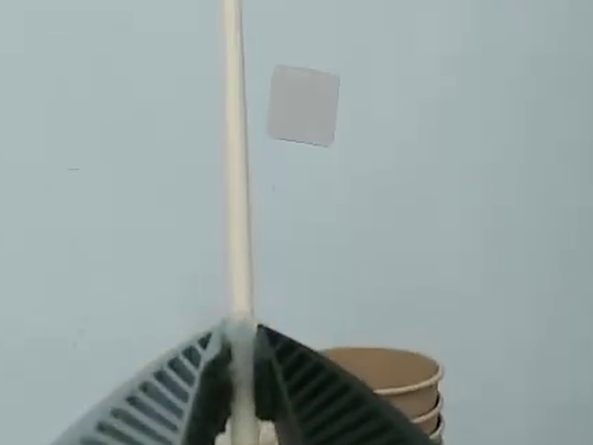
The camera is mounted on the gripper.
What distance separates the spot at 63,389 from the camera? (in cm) 43 centimeters
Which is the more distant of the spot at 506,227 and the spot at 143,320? the spot at 506,227
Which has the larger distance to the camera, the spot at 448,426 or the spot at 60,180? the spot at 448,426
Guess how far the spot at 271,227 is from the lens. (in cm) 49 centimeters
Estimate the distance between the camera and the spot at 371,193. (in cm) 51 centimeters
